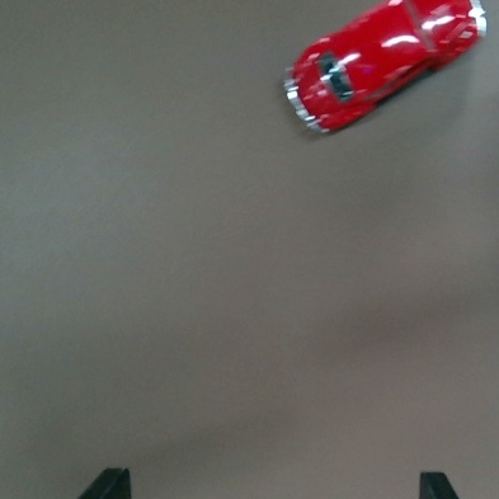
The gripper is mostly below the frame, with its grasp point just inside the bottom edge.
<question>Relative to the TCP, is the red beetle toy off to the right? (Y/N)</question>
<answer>Y</answer>
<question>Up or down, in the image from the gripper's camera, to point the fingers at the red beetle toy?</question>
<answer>up</answer>
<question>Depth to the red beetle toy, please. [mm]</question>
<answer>~254mm</answer>
